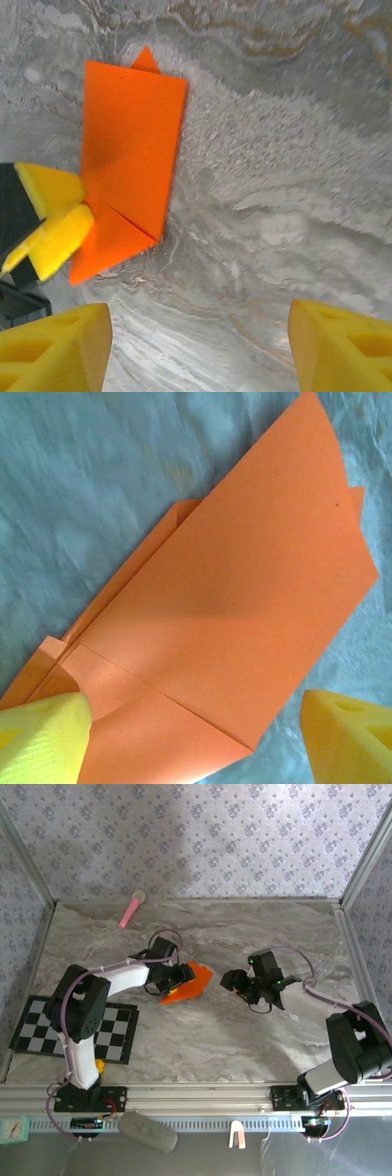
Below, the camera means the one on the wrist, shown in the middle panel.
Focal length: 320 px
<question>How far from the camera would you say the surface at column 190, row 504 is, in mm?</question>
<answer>The camera is 91 mm from the surface at column 190, row 504.</answer>
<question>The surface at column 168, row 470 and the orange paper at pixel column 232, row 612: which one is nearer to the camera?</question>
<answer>The surface at column 168, row 470 sits closer.</answer>
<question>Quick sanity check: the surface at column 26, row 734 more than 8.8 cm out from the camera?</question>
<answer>no</answer>
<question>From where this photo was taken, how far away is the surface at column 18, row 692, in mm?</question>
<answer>The camera is 79 mm from the surface at column 18, row 692.</answer>
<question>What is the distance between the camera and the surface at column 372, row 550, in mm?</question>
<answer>Roughly 149 mm.</answer>
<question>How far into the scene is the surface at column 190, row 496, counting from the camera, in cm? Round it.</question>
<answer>9 cm, roughly.</answer>
